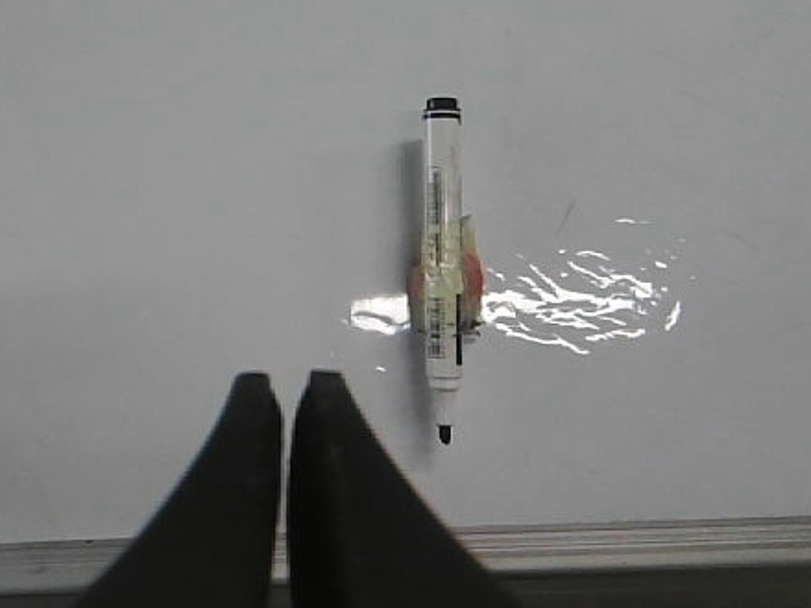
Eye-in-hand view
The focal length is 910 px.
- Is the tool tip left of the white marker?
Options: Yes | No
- Yes
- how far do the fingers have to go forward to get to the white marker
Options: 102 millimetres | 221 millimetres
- 221 millimetres
